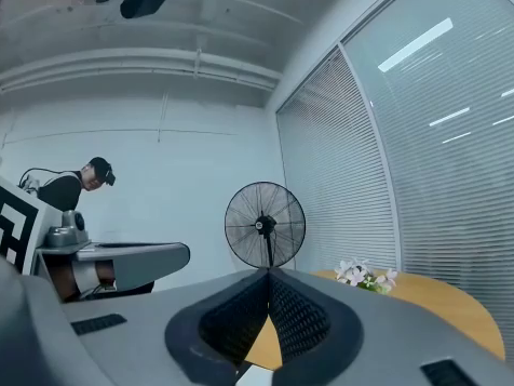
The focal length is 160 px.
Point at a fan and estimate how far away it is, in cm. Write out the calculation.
Pixel: (264, 216)
Edges: (225, 224), (305, 224)
Apparent size = 305 − 225 = 80 px
Actual size ≈ 71.8 cm
Distance from the camera = focal length × actual size / apparent size = 160 × 71.8 / 80 = 143.6 cm
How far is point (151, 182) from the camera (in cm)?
145.7
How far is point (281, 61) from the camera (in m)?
1.782
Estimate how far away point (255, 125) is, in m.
2.054
